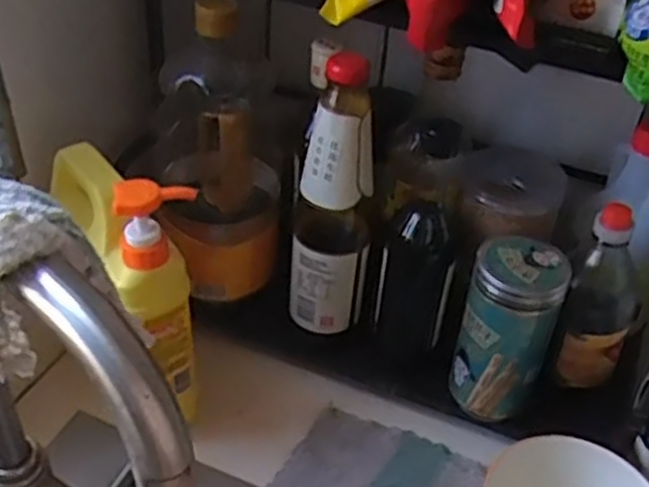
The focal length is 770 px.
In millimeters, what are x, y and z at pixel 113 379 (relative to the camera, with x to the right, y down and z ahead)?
(-77, 49, 285)

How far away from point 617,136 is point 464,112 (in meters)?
0.150

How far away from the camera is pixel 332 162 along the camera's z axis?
60.0 cm

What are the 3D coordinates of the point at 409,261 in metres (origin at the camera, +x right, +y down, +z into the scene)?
(0.071, 0.015, 0.644)

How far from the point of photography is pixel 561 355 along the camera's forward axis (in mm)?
658

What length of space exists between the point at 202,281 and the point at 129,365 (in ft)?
1.397

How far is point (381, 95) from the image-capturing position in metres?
0.766

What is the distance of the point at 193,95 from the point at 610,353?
40.9cm

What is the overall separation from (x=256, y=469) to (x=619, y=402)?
0.361 meters

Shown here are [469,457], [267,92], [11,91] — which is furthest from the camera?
[267,92]

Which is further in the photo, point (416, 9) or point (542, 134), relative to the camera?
point (542, 134)

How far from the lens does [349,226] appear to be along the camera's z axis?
2.260 ft

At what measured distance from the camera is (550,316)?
1.940 ft

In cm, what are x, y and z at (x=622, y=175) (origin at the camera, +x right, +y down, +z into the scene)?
(25.9, -5.9, 66.3)

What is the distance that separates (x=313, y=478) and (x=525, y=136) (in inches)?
14.83

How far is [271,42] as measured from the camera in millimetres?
767

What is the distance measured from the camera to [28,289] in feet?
0.990

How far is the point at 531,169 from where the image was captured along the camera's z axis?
0.658 meters

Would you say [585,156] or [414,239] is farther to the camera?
[585,156]

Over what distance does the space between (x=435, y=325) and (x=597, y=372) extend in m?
0.146

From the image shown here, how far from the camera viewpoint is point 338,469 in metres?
0.653

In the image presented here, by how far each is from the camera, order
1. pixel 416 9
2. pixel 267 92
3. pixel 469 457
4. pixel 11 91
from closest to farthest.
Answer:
pixel 416 9
pixel 11 91
pixel 469 457
pixel 267 92
